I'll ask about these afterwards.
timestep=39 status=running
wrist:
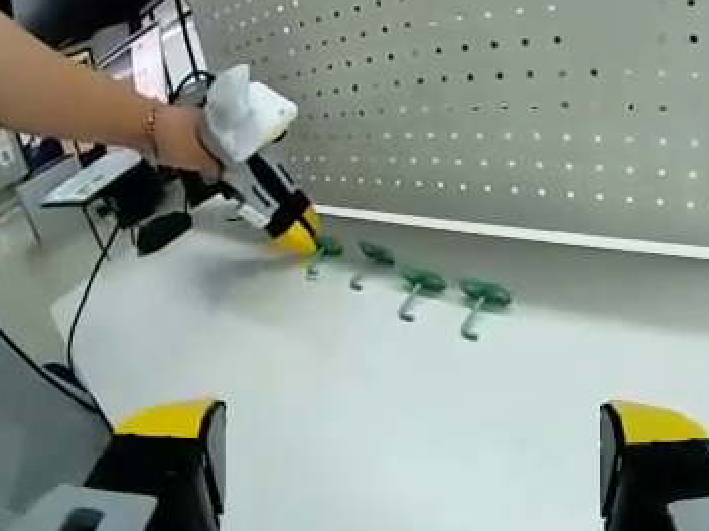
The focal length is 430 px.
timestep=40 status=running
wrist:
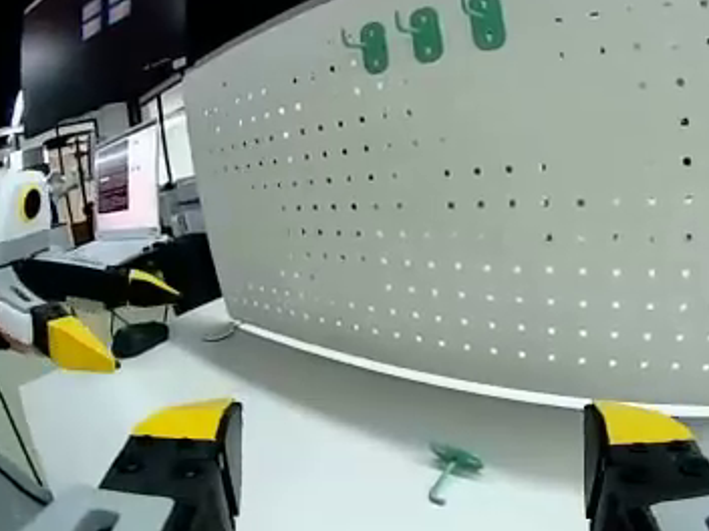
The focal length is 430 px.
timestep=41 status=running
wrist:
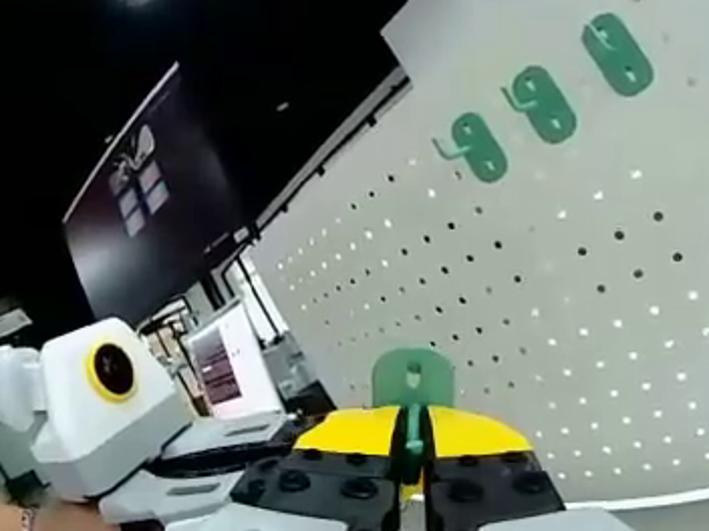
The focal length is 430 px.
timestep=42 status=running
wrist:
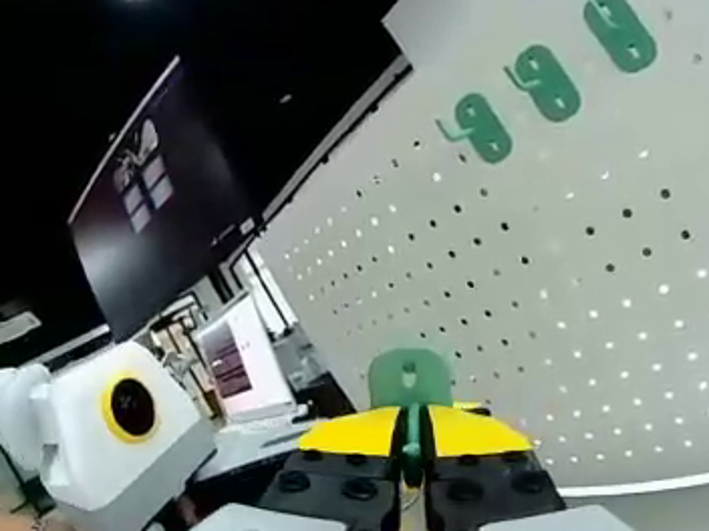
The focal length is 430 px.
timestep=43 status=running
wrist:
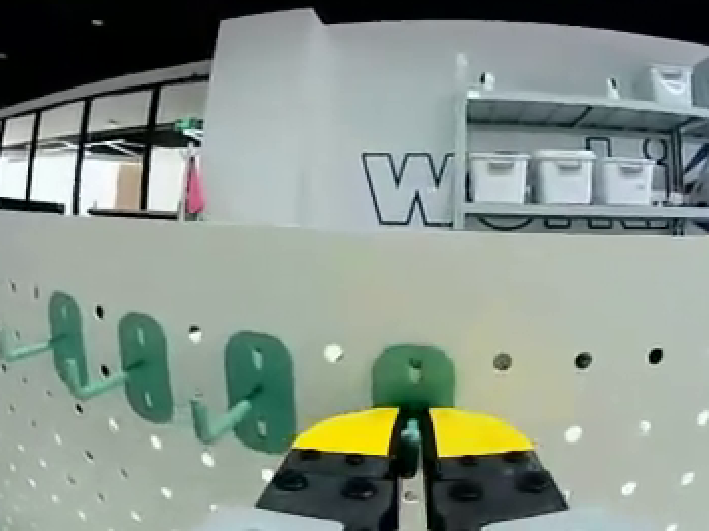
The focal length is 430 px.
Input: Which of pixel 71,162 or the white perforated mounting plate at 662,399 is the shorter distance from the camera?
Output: white perforated mounting plate at 662,399
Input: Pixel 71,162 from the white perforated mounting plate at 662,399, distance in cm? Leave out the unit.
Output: 489.2
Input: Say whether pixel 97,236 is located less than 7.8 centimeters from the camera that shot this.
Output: No
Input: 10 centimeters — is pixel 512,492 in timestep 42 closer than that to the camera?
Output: Yes
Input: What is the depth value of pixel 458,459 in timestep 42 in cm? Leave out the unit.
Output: 8.0
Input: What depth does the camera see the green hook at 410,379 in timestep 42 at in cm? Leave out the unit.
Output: 12.7
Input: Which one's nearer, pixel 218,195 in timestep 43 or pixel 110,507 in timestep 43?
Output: pixel 110,507 in timestep 43
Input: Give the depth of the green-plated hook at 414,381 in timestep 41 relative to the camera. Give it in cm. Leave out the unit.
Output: 12.7
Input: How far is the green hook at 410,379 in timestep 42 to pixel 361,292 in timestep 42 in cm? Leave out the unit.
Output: 27.2
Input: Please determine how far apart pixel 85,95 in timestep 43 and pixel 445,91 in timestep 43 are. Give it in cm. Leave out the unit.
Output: 351.8
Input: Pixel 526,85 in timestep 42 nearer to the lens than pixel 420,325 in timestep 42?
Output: Yes
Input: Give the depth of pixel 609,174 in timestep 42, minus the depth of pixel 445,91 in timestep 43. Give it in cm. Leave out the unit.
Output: -227.8
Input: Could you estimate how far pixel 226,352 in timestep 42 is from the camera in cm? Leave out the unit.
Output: 90.0
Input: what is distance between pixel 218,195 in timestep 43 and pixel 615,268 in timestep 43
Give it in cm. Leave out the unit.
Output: 275.9
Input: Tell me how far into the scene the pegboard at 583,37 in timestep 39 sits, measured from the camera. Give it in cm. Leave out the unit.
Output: 23.8
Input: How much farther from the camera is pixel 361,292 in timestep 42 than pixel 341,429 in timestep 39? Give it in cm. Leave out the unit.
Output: 14.1
